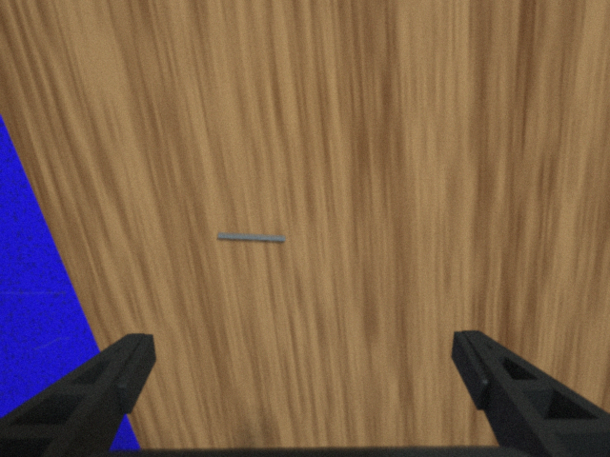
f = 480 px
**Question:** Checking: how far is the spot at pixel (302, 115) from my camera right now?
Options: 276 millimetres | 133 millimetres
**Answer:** 276 millimetres

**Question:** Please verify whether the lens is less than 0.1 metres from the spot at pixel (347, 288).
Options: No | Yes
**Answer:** No

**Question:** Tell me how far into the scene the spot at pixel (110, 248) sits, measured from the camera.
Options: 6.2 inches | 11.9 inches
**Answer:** 11.9 inches

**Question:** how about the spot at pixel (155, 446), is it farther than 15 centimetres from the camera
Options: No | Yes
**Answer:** Yes

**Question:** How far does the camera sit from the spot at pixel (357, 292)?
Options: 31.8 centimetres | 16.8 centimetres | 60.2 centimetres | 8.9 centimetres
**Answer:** 31.8 centimetres

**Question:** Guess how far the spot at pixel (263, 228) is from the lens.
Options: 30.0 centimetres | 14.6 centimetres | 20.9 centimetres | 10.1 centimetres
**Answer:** 30.0 centimetres

